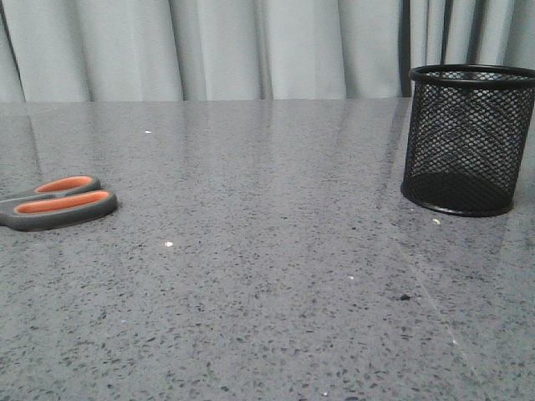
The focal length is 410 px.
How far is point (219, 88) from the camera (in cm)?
69.8
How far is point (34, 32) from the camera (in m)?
0.657
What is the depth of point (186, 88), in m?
0.742
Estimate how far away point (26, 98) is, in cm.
69.8
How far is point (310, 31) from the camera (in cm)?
66.0
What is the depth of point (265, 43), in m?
0.725
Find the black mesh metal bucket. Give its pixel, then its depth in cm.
(464, 148), 28.1 cm
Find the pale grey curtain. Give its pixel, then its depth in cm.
(139, 49), 67.1 cm
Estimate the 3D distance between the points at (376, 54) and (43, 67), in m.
0.563
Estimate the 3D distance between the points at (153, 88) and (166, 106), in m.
0.036
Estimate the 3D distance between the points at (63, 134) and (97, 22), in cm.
20.2
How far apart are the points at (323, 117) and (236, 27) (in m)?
0.204
